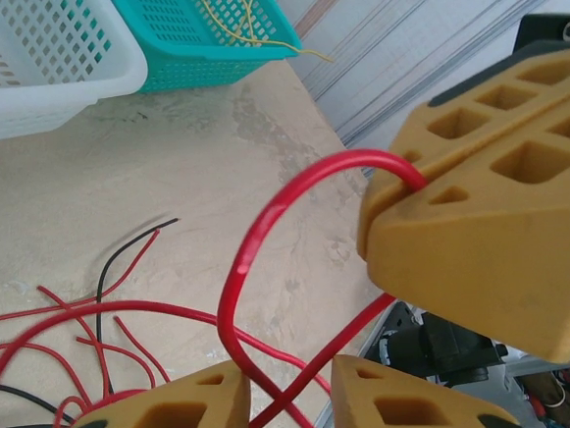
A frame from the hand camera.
Would a person carrying the teal basket at column 188, row 51 over to the white basket at column 51, row 56 have to move it toward the right or the left side of the photo?
Answer: Left
Gripper should approach the teal basket at column 188, row 51. Up or down in the image?
Answer: Up
